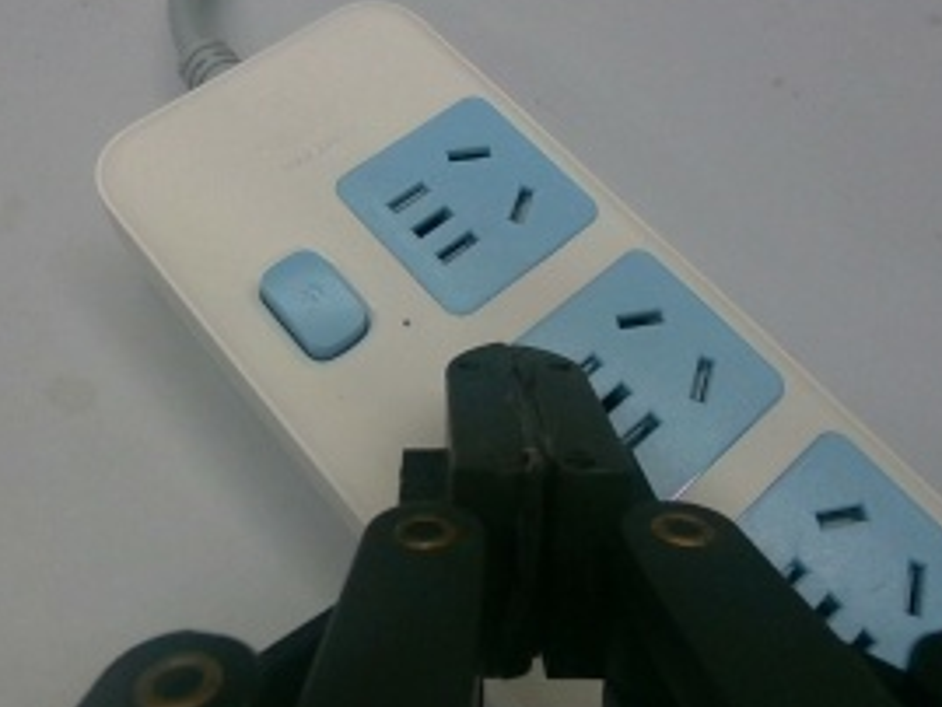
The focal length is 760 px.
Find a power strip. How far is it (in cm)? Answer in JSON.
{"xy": [365, 222], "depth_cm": 12.8}
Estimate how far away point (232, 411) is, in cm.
14.5
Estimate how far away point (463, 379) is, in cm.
9.1
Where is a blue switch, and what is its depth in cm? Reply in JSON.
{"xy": [309, 295], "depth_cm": 12.1}
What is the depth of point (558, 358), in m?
0.100
